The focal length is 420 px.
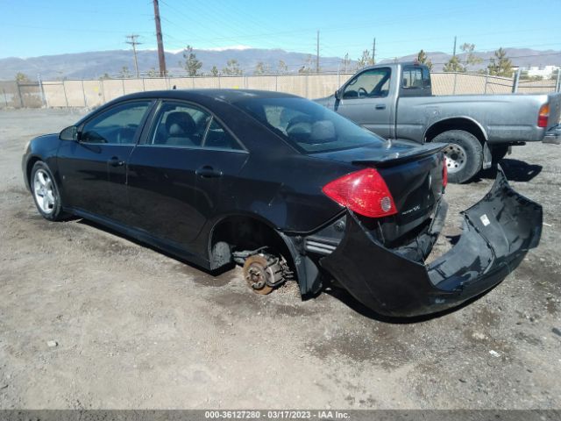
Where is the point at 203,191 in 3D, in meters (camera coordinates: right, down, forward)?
(-0.61, -0.15, 3.31)

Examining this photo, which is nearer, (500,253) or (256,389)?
(256,389)

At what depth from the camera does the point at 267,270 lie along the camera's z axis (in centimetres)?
330

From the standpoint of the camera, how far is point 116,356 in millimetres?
2732

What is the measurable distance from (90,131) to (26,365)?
2.70 meters

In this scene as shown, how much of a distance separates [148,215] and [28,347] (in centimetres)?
145

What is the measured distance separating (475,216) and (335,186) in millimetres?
1776

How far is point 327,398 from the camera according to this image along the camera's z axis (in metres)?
2.35

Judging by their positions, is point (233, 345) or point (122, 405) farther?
point (233, 345)

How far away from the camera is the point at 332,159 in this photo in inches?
111

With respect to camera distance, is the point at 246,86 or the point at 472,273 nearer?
the point at 472,273

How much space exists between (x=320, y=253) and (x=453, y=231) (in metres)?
2.73

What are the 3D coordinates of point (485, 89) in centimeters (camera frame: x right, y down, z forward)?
(1169, -688, 2384)

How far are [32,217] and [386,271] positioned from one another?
16.3 ft

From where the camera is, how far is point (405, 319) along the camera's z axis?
307cm

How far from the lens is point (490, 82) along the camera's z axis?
23672 mm

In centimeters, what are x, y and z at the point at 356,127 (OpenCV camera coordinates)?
(71, -77, 389)

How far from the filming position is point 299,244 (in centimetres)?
283

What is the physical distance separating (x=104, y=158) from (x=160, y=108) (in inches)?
33.6

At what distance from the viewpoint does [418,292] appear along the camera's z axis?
2.57m

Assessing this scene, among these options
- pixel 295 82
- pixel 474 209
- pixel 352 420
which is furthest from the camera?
pixel 295 82

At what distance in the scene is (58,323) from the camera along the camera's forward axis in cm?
311

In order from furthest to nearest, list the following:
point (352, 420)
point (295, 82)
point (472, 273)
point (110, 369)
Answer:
point (295, 82)
point (472, 273)
point (110, 369)
point (352, 420)
